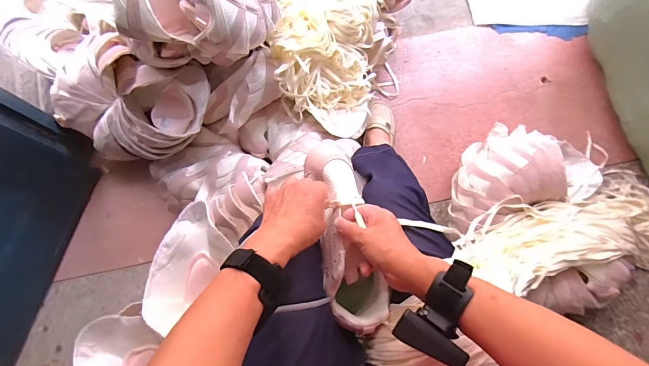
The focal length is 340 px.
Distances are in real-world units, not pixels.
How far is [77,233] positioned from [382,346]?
0.821 m

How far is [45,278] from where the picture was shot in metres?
0.805

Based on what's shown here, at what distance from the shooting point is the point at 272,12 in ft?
2.095

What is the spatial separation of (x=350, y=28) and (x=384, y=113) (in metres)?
0.240

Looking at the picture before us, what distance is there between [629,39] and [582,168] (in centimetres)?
32.9

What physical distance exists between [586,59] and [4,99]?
1.445m

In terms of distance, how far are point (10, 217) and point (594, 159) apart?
1378 mm

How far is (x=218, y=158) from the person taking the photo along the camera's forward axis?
765 mm

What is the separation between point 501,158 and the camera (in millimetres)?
769

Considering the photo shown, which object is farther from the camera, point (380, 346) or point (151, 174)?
point (151, 174)

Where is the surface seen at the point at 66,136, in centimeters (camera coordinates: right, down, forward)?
(-61.2, -11.1, 81.1)

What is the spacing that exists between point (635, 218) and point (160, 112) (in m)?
1.145

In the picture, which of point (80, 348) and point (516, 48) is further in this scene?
point (516, 48)

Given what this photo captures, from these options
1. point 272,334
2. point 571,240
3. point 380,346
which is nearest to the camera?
point 272,334

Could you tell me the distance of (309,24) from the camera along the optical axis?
0.757 metres

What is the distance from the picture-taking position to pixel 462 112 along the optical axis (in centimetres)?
97.1

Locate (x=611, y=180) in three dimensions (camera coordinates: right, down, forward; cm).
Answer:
(77.3, -0.8, 92.3)

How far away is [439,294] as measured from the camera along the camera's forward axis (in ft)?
1.075

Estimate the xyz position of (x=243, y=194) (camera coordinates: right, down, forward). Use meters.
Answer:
(-0.141, 0.020, 0.598)

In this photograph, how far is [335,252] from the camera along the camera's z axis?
431 millimetres

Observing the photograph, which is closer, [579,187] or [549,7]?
[579,187]

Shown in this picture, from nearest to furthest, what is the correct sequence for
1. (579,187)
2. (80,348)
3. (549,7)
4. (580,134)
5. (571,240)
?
(80,348) < (571,240) < (579,187) < (580,134) < (549,7)

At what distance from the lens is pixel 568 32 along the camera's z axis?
1046 millimetres
